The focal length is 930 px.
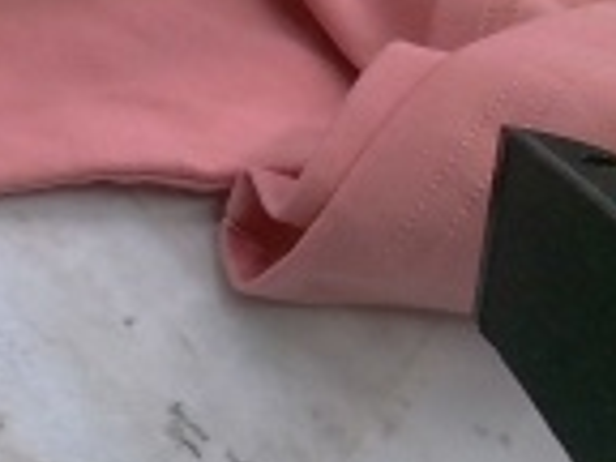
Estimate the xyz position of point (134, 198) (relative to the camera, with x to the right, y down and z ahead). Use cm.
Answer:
(-3.4, -0.6, 17.7)

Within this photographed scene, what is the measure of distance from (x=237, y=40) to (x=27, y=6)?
0.159 ft

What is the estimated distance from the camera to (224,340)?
16.6 centimetres

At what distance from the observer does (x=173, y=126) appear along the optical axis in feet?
0.610

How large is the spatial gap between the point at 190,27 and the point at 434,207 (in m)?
0.074

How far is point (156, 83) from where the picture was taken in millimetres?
192

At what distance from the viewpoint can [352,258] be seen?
0.169m

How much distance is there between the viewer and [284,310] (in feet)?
0.578

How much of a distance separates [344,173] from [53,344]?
0.060 meters

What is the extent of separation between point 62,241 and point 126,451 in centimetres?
4.1

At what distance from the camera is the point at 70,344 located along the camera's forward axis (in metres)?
0.151

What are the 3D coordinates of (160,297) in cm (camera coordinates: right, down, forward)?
(-2.7, 1.2, 16.5)

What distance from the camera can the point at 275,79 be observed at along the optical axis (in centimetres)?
20.9

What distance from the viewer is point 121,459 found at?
144mm

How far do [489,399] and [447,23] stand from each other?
86mm

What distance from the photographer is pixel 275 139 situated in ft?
0.641

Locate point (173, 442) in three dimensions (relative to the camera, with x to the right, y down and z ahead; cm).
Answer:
(-2.2, 3.4, 14.9)

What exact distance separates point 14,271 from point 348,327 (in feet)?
0.208
